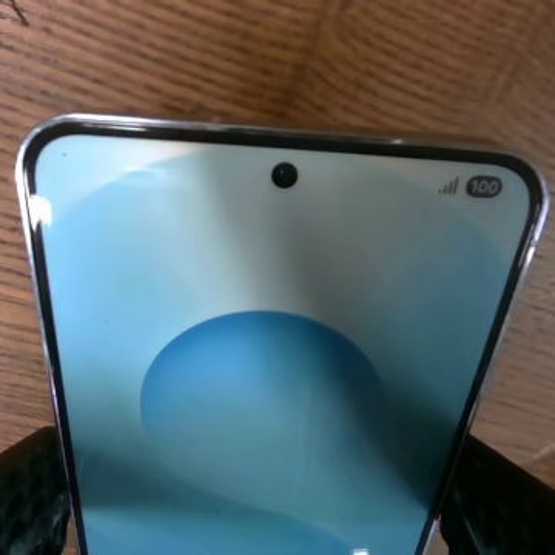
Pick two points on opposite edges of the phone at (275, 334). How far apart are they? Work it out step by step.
Actual size ≈ 7.0 cm
Endpoints: (43, 334), (501, 334)
Size in the image = 501 − 43 = 458 px
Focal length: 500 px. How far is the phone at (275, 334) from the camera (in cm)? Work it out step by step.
Depth = focal length × actual size / size in the image = 500 × 7.0 / 458 = 7.6 cm
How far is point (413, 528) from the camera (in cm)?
9.3
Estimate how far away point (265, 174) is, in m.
0.07
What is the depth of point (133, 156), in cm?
6.5
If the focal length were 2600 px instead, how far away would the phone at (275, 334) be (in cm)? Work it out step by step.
Depth = focal length × actual size / size in the image = 2600 × 7.0 / 458 = 39.7 cm
